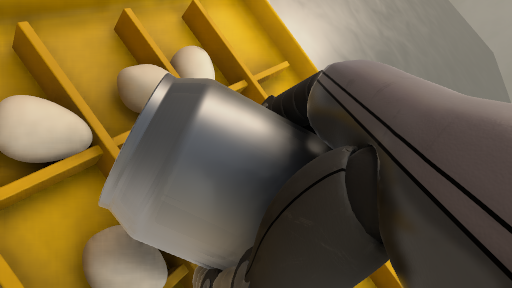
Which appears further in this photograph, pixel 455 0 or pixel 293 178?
pixel 455 0

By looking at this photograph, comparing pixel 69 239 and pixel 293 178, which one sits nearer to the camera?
pixel 293 178

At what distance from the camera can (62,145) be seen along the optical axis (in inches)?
7.12

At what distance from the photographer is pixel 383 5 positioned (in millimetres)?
723

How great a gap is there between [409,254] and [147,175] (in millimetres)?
80

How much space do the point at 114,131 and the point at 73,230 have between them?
68 millimetres

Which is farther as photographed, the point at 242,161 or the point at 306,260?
the point at 242,161

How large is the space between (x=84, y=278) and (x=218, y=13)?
27.0cm

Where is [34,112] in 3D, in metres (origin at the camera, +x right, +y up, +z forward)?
(-0.108, 0.015, 0.172)

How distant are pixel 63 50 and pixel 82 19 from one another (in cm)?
3.4

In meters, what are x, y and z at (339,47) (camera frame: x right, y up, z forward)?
(0.119, 0.138, 0.504)

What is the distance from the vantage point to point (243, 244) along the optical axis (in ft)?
0.39

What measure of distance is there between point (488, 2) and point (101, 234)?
235.5 centimetres

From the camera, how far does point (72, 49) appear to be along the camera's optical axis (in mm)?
236

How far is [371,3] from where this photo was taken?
0.68m

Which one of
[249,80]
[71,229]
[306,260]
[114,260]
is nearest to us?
[306,260]

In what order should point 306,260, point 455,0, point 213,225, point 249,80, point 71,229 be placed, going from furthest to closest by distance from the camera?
point 455,0
point 249,80
point 71,229
point 213,225
point 306,260

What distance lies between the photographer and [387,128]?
75 millimetres

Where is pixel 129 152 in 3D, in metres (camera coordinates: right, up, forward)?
(-0.040, -0.003, 0.113)

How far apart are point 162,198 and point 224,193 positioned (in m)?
0.02

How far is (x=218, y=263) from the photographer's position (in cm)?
12.7

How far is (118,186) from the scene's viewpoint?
0.382 ft

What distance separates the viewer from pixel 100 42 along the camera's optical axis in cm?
25.3
